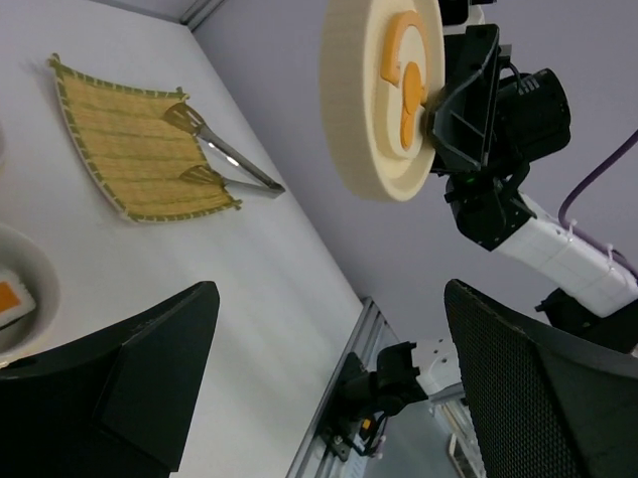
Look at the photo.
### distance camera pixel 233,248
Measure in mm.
Looks like 602 millimetres.

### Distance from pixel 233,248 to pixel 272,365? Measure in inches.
Looks like 7.2 inches.

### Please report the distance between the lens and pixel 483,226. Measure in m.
0.388 metres or so.

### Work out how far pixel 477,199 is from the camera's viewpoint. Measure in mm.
370 millimetres.

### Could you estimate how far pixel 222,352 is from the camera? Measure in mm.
Maybe 493 millimetres.

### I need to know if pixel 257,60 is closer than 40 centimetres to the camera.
Nope.

